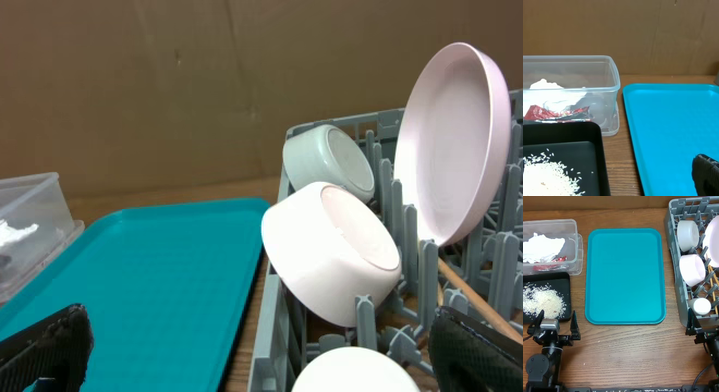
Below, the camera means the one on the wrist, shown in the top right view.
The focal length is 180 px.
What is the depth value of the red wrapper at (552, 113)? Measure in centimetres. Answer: Approx. 31.7 centimetres
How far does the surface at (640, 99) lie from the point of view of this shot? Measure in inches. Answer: Approx. 18.9 inches
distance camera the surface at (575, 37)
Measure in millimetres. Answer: Approx. 548 millimetres
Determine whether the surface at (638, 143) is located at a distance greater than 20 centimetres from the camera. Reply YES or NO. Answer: YES
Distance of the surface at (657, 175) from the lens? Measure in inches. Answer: Approx. 11.0 inches
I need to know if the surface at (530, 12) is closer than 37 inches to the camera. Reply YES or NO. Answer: YES
